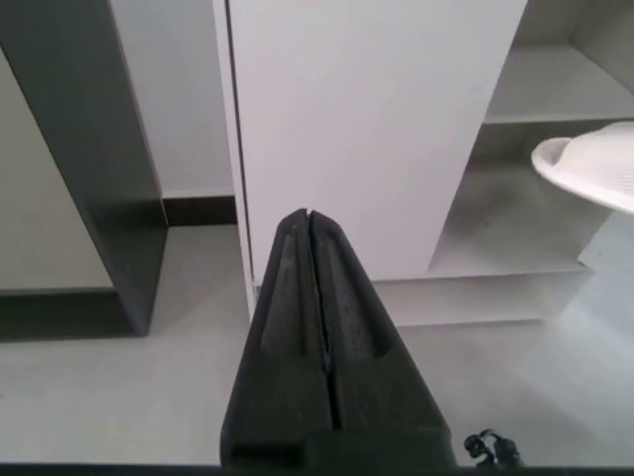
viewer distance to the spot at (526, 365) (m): 0.732
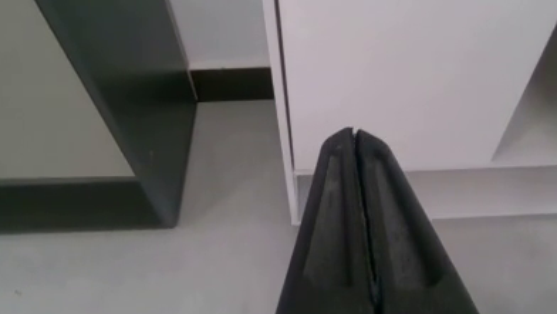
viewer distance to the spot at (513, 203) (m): 0.669
